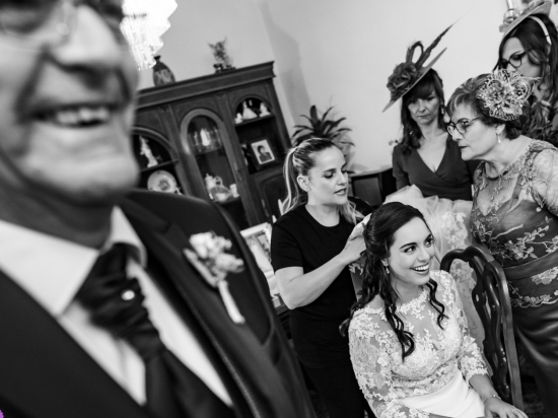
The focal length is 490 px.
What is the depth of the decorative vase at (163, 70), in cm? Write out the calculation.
Endpoints: (157, 54), (157, 86)
Actual size: about 26.8 cm
Size in pixels = 86 - 54 = 32 px
Depth = focal length * actual size / size in pixels = 490 * 26.8 / 32 = 410.4 cm
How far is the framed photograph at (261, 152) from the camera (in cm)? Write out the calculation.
Endpoints: (257, 140), (268, 164)
Actual size: about 24.4 cm
Size in pixels = sqrt((268 - 257)^2 + (164 - 140)^2) = 26 px
Depth = focal length * actual size / size in pixels = 490 * 24.4 / 26 = 459.8 cm
